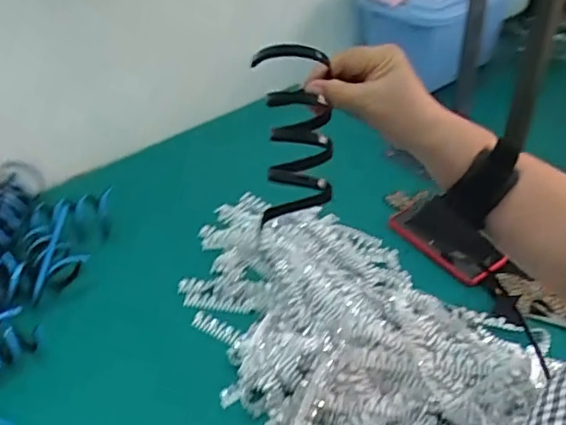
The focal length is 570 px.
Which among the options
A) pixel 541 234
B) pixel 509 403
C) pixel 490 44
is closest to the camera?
pixel 541 234

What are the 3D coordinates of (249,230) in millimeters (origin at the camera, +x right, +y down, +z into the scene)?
(-50, 26, 830)

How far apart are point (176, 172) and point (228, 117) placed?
0.554 ft

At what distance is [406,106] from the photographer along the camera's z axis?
0.460 metres

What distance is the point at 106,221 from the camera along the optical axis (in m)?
0.840

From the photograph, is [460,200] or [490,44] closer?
[460,200]

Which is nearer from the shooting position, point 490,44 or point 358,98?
point 358,98

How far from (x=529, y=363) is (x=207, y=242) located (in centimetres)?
45.5

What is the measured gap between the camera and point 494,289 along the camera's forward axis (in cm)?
73.4

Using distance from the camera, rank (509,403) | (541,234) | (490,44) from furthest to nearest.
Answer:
(490,44) > (509,403) > (541,234)

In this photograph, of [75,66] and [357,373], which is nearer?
[357,373]

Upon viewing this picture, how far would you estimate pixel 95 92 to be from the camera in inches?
36.21

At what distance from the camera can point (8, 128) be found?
1.130 m

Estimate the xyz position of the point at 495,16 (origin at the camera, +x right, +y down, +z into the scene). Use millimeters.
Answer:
(421, -389, 1124)

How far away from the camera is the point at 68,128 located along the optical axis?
1.060 meters

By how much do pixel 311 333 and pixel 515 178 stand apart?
0.307 meters

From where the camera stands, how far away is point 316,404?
59.8 cm

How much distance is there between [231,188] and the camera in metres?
0.944

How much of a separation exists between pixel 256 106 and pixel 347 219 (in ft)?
0.801

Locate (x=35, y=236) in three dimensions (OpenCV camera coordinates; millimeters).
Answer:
(-350, 33, 800)

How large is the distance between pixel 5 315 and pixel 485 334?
22.45 inches

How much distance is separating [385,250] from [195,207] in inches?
13.41

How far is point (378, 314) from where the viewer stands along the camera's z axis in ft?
2.258
